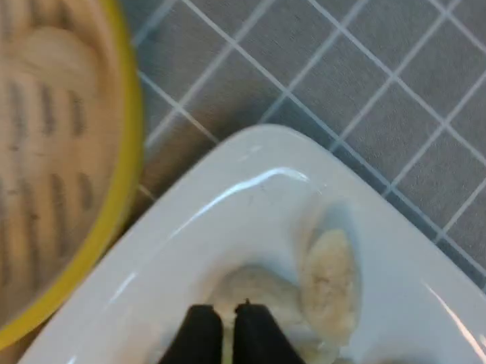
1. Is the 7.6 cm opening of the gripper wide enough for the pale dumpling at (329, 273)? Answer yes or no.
Yes
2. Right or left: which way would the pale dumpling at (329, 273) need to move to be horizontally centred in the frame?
Left
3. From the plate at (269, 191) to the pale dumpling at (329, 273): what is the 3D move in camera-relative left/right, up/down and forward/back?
3.0 cm to the right, 4.3 cm down, 0.7 cm back
